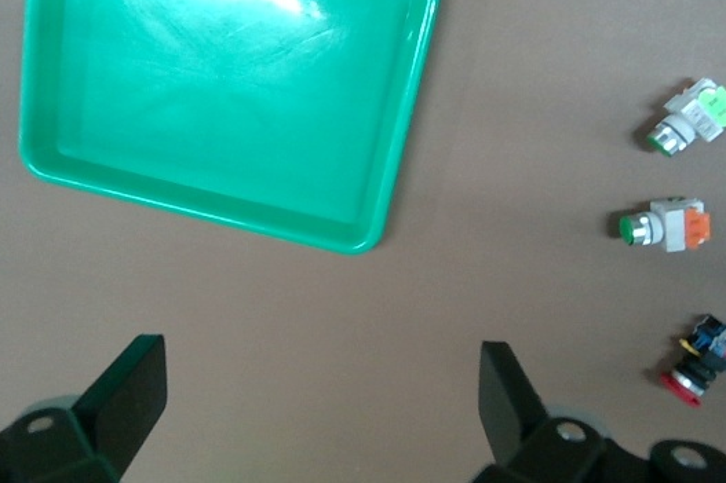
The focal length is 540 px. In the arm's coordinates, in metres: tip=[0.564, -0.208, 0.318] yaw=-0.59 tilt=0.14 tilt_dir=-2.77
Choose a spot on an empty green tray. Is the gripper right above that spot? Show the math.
Empty green tray: pixel (230, 68)
Where the gripper would land: (372, 170)
Gap right in the picture ≈ -0.124 m
Gap up in the picture ≈ 0.090 m
Picture right, in the arm's axes = (cos(yaw), sin(yaw)) = (cos(-0.59), sin(-0.59)) = (0.831, -0.556)
Picture up, in the arm's axes = (-sin(yaw), cos(yaw)) = (0.556, 0.831)
Move = gap right * picture right + gap up * picture up = -0.124 * (0.831, -0.556) + 0.090 * (0.556, 0.831) = (-0.053, 0.144) m
Target = tip + move = (0.564, -0.208) + (-0.053, 0.144) = (0.511, -0.064) m
Distance to move = sqrt((-0.053)^2 + 0.144^2) = 0.153 m
Lined up (within 0.02 m)? 0.153 >= 0.02, so no
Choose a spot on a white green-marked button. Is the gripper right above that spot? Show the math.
White green-marked button: pixel (696, 116)
Where the gripper would land: (372, 170)
Gap right in the picture ≈ 0.258 m
Gap up in the picture ≈ 0.046 m
Picture right, in the arm's axes = (cos(yaw), sin(yaw)) = (cos(-0.59), sin(-0.59)) = (0.831, -0.556)
Picture up, in the arm's axes = (-sin(yaw), cos(yaw)) = (0.556, 0.831)
Move = gap right * picture right + gap up * picture up = 0.258 * (0.831, -0.556) + 0.046 * (0.556, 0.831) = (0.240, -0.105) m
Target = tip + move = (0.564, -0.208) + (0.240, -0.105) = (0.804, -0.313) m
Distance to move = sqrt(0.240^2 + (-0.105)^2) = 0.262 m
Lined up (within 0.02 m)? 0.262 >= 0.02, so no
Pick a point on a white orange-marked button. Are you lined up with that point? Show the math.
White orange-marked button: pixel (666, 227)
Where the gripper would land: (372, 170)
Gap right in the picture ≈ 0.245 m
Gap up in the picture ≈ -0.048 m
Picture right, in the arm's axes = (cos(yaw), sin(yaw)) = (cos(-0.59), sin(-0.59)) = (0.831, -0.556)
Picture up, in the arm's axes = (-sin(yaw), cos(yaw)) = (0.556, 0.831)
Move = gap right * picture right + gap up * picture up = 0.245 * (0.831, -0.556) + (-0.048) * (0.556, 0.831) = (0.177, -0.176) m
Target = tip + move = (0.564, -0.208) + (0.177, -0.176) = (0.741, -0.384) m
Distance to move = sqrt(0.177^2 + (-0.176)^2) = 0.250 m
Lined up (within 0.02 m)? 0.250 >= 0.02, so no
